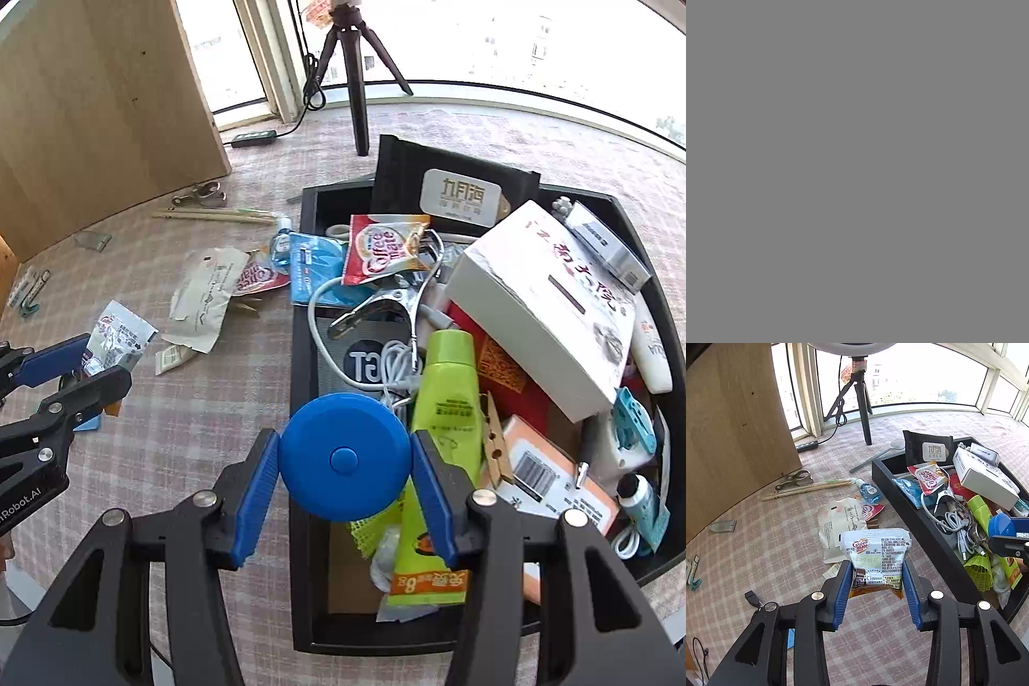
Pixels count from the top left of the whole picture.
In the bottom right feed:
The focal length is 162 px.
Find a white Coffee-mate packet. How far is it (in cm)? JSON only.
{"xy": [878, 551], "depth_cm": 11.6}
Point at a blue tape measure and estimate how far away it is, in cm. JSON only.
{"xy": [999, 525], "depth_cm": 13.2}
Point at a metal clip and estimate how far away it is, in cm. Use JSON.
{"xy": [793, 480], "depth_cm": 27.8}
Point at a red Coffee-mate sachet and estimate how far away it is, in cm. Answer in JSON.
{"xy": [872, 510], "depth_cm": 26.3}
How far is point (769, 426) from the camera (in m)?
0.214
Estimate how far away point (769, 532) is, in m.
0.240
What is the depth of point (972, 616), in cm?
6.0
